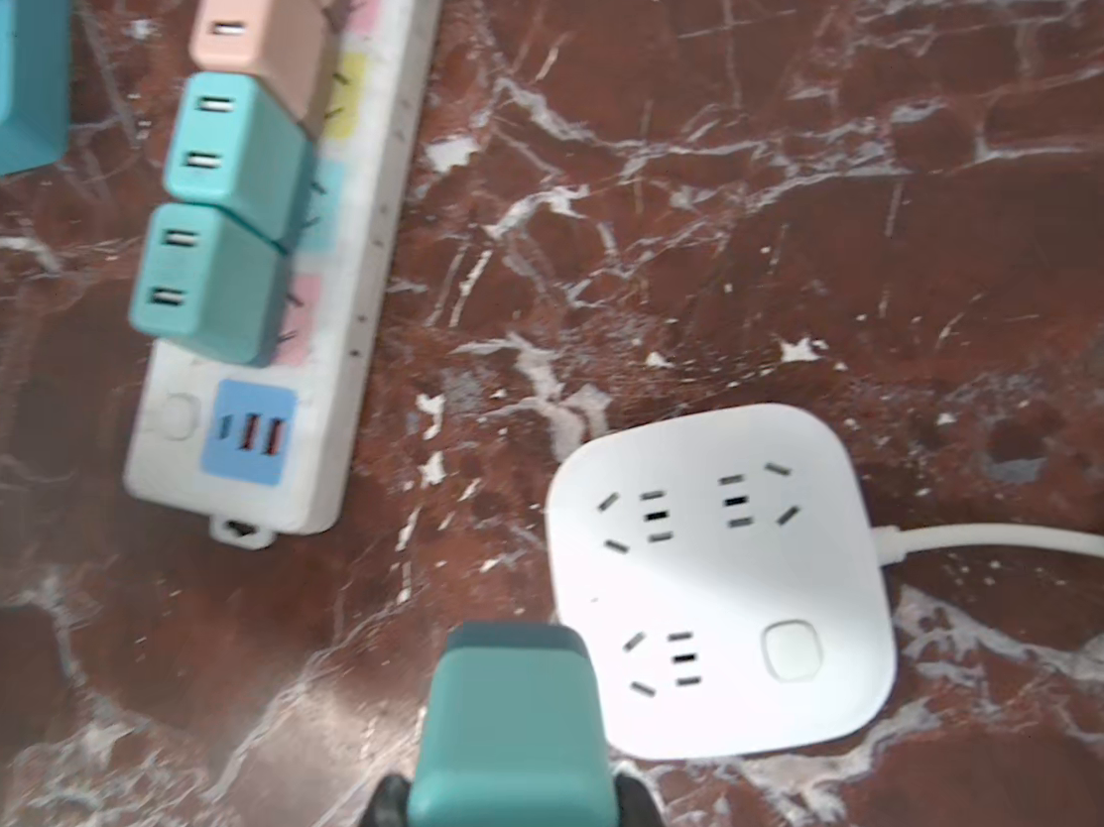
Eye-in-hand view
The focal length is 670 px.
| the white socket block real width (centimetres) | 10.0 |
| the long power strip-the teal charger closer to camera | teal charger |
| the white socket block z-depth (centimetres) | 21.1 |
